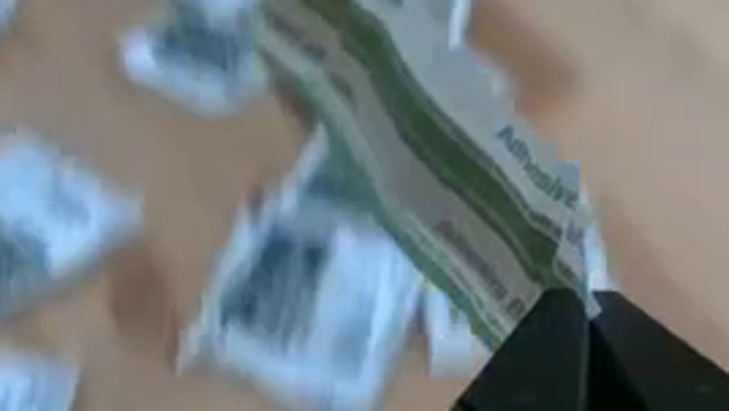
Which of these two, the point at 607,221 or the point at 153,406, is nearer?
the point at 153,406

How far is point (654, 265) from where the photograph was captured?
0.799ft

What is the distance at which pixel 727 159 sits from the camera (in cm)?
26.3

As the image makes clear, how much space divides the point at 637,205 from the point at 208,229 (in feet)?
0.41

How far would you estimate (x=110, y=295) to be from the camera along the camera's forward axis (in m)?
0.25

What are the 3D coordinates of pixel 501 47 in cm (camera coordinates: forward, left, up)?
(29.6, -4.7, 5.4)

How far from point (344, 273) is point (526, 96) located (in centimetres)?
8.7

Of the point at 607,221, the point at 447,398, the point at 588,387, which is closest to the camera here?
the point at 588,387

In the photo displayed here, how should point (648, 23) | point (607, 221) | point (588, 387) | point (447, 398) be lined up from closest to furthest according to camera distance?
point (588, 387) < point (447, 398) < point (607, 221) < point (648, 23)

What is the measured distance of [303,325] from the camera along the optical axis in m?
0.24

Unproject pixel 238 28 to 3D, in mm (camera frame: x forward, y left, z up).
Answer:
(303, 41, 59)

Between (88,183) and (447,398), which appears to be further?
(88,183)

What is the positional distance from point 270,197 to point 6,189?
7.6cm

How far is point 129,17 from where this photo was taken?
0.31 meters

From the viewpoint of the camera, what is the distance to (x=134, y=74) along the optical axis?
0.30 meters

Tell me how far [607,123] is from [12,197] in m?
0.18

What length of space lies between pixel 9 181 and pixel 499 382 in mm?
227

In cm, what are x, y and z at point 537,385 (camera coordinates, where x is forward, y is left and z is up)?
(7.7, -1.5, -1.6)

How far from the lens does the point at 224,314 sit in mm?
243

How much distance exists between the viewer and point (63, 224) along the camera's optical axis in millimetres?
264

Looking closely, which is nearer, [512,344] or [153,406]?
[512,344]

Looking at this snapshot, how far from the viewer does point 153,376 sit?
236mm
